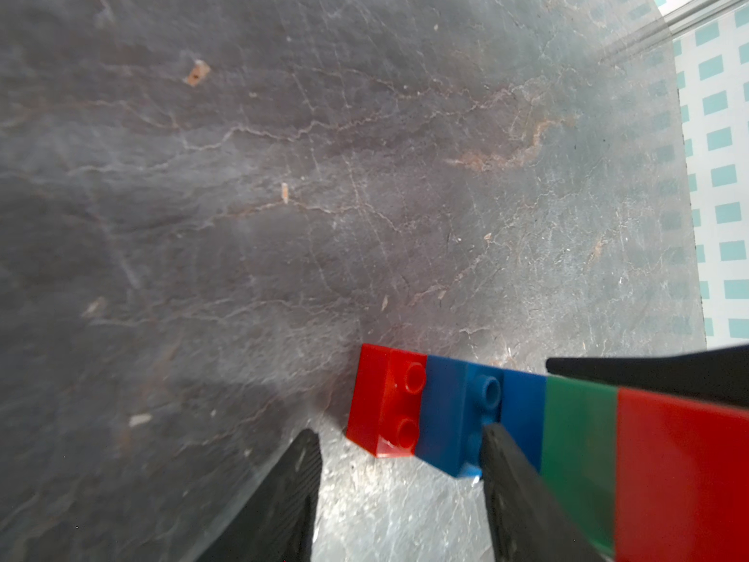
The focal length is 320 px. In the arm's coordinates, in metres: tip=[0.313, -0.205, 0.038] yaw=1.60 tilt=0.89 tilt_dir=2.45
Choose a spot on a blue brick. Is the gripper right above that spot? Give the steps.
Blue brick: at (446, 419)
Going straight down, the gripper lands at: (375, 438)
Offset right in the image ≈ 0.015 m
Offset up in the image ≈ 0.006 m
Image right, in the arm's axes = (cos(yaw), sin(yaw)) = (cos(1.60), sin(1.60)) = (-0.029, 1.000)
Image up, in the arm's axes = (-sin(yaw), cos(yaw)) = (-1.000, -0.029)
Move = offset right · image right + offset up · image up = 0.015 · (-0.029, 1.000) + 0.006 · (-1.000, -0.029) = (-0.006, 0.015) m
New position = tip + move = (0.313, -0.205) + (-0.006, 0.015) = (0.307, -0.190) m
Distance to move = √((-0.006)² + 0.015²) = 0.016 m
Lined up (within 0.02 m)? 0.016 < 0.02, so yes
